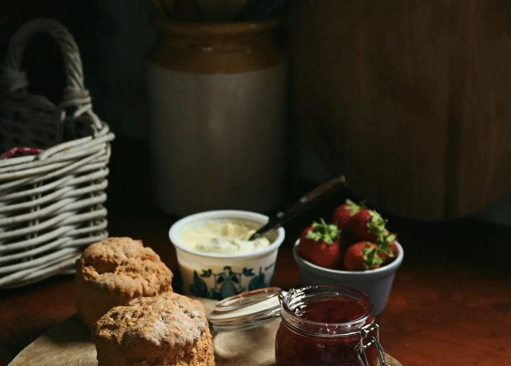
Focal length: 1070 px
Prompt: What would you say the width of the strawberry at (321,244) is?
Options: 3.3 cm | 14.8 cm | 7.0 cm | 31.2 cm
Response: 3.3 cm

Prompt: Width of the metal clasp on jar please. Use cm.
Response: 1.6 cm.

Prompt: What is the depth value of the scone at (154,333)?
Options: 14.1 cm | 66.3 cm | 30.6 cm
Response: 66.3 cm

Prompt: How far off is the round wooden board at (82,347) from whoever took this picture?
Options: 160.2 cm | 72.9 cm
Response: 72.9 cm

